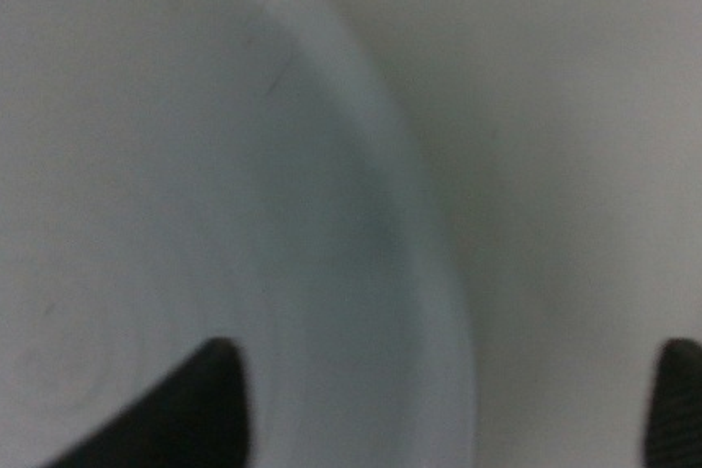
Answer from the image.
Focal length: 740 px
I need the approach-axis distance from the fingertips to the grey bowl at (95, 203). 0.056 m
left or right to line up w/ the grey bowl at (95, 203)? left
